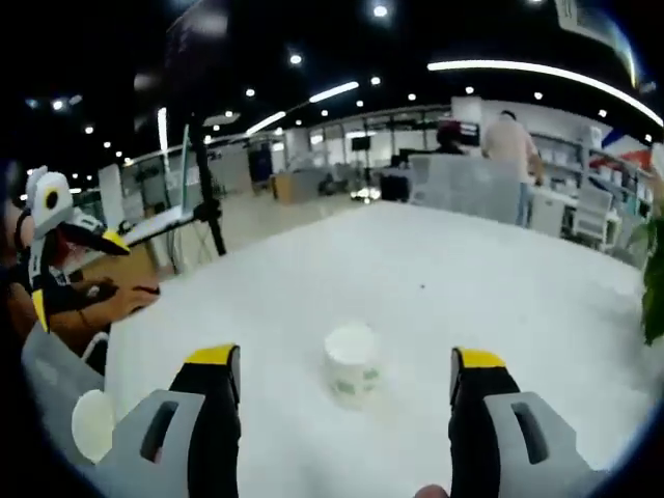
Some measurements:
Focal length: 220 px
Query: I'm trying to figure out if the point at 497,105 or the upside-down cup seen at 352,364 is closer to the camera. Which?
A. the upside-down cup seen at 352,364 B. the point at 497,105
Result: A
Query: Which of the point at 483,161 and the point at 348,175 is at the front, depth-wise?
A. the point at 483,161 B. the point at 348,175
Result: A
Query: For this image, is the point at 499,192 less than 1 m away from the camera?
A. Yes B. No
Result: A
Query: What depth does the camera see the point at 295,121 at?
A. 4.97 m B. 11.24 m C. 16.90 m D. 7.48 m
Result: A
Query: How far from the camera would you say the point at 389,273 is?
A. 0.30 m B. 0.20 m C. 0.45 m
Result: C
